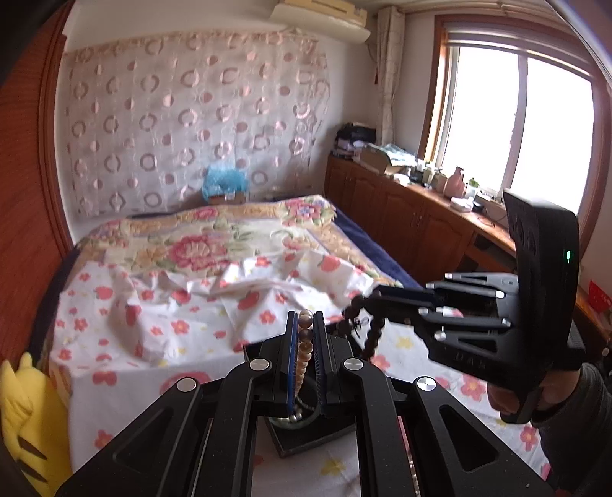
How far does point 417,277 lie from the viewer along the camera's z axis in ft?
4.820

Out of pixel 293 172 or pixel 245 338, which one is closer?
pixel 245 338

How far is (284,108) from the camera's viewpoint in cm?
165.3

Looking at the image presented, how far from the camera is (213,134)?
156.7cm

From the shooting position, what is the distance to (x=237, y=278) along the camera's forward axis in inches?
31.49

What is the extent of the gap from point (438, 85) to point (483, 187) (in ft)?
3.010

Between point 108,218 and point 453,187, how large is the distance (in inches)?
104.72

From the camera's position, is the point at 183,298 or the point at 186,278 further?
the point at 186,278

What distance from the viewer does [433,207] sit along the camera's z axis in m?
1.267

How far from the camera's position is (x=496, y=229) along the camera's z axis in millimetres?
1029

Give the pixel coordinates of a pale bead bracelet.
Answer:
(305,344)

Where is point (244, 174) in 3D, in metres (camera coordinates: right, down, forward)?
(-0.518, -0.718, 1.843)

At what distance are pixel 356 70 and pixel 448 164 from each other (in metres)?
1.230

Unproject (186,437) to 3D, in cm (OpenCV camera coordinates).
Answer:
(-3.5, 5.2, 4.7)

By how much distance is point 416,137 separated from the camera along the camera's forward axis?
1637 millimetres

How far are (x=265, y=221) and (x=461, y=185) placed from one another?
4.228 ft

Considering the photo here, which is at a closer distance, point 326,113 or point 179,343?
point 179,343

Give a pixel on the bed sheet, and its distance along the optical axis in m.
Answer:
[153,332], 0.486 m

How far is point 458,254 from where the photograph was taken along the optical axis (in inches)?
45.90
